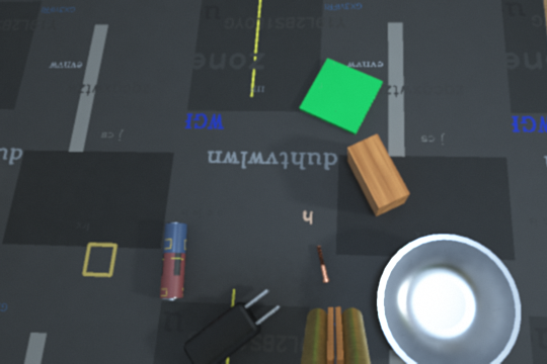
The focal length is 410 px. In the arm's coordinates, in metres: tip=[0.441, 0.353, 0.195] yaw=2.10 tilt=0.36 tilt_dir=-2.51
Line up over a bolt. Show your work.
Bolt: pixel (322, 265)
Where the gripper would land: (341, 309)
Offset right in the picture ≈ -0.012 m
Offset up in the picture ≈ 0.028 m
Picture right, in the arm's axes = (cos(yaw), sin(yaw)) = (cos(2.10), sin(2.10)) = (-0.505, 0.863)
Picture up, in the arm's axes = (-sin(yaw), cos(yaw)) = (-0.863, -0.505)
Move = offset right · picture right + offset up · picture up = -0.012 · (-0.505, 0.863) + 0.028 · (-0.863, -0.505) = (-0.018, -0.024) m
Goal = tip + move = (0.441, 0.353) + (-0.018, -0.024) = (0.423, 0.329) m
Length of the move = √((-0.018)² + (-0.024)²) = 0.030 m
Lined up already (within 0.02 m)? 0.030 ≥ 0.02, so no
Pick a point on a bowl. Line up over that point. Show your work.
Bowl: pixel (449, 303)
Where the gripper would land: (341, 309)
Offset right in the picture ≈ 0.070 m
Offset up in the picture ≈ 0.002 m
Picture right, in the arm's axes = (cos(yaw), sin(yaw)) = (cos(2.10), sin(2.10)) = (-0.505, 0.863)
Picture up, in the arm's axes = (-sin(yaw), cos(yaw)) = (-0.863, -0.505)
Move = offset right · picture right + offset up · picture up = 0.070 · (-0.505, 0.863) + 0.002 · (-0.863, -0.505) = (-0.037, 0.059) m
Goal = tip + move = (0.441, 0.353) + (-0.037, 0.059) = (0.404, 0.412) m
Length of the move = √((-0.037)² + 0.059²) = 0.070 m
Lined up already (within 0.02 m)? 0.070 ≥ 0.02, so no
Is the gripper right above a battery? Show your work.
Battery: pixel (173, 261)
Where the gripper would land: (341, 309)
Offset right in the picture ≈ -0.111 m
Offset up in the picture ≈ 0.032 m
Picture right, in the arm's axes = (cos(yaw), sin(yaw)) = (cos(2.10), sin(2.10)) = (-0.505, 0.863)
Picture up, in the arm's axes = (-sin(yaw), cos(yaw)) = (-0.863, -0.505)
Move = offset right · picture right + offset up · picture up = -0.111 · (-0.505, 0.863) + 0.032 · (-0.863, -0.505) = (0.028, -0.112) m
Goal = tip + move = (0.441, 0.353) + (0.028, -0.112) = (0.469, 0.241) m
Length of the move = √(0.028² + (-0.112)²) = 0.115 m
Lined up (within 0.02 m)? 0.115 ≥ 0.02, so no
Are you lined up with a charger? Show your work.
Charger: pixel (225, 334)
Where the gripper would land: (341, 309)
Offset right in the picture ≈ -0.073 m
Offset up in the picture ≈ -0.013 m
Picture right, in the arm's axes = (cos(yaw), sin(yaw)) = (cos(2.10), sin(2.10)) = (-0.505, 0.863)
Picture up, in the arm's axes = (-sin(yaw), cos(yaw)) = (-0.863, -0.505)
Move = offset right · picture right + offset up · picture up = -0.073 · (-0.505, 0.863) + (-0.013) · (-0.863, -0.505) = (0.048, -0.056) m
Goal = tip + move = (0.441, 0.353) + (0.048, -0.056) = (0.489, 0.297) m
Length of the move = √(0.048² + (-0.056)²) = 0.074 m
Lined up (within 0.02 m)? 0.074 ≥ 0.02, so no
